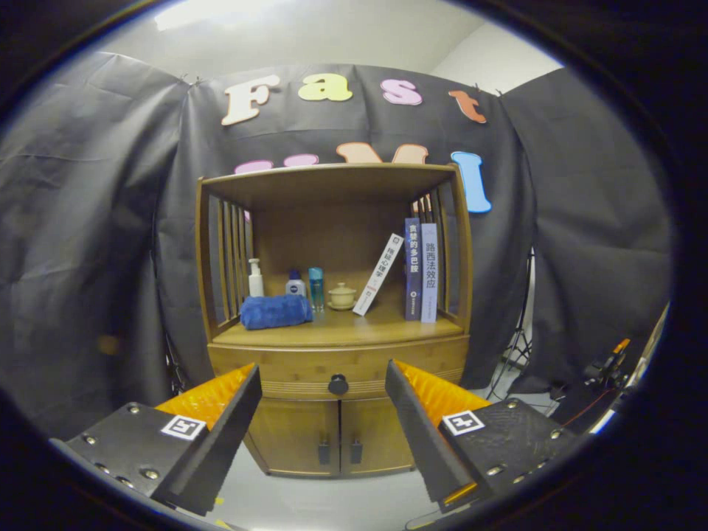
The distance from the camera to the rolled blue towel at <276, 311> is 52.8 cm.
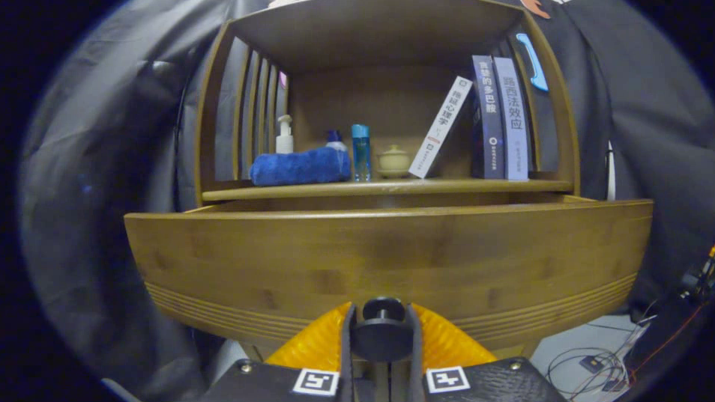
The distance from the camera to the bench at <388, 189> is 27.8 cm.
